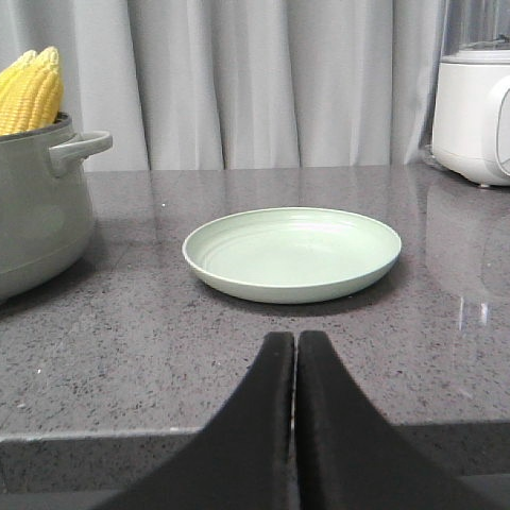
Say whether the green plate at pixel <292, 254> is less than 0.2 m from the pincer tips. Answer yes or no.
no

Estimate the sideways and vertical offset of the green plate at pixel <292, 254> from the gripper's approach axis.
left: 0.005 m; down: 0.122 m

